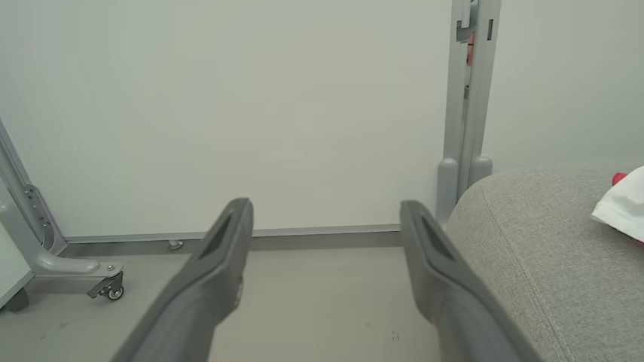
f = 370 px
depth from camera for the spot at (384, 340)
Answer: 66.7 cm.
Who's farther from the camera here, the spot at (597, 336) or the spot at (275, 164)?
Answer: The spot at (275, 164).
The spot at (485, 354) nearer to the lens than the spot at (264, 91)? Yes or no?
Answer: Yes.
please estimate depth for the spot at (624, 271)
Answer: 29.9 cm.
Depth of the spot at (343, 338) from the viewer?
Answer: 68.1 cm.
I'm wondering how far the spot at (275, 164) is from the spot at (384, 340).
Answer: 41.0 cm.
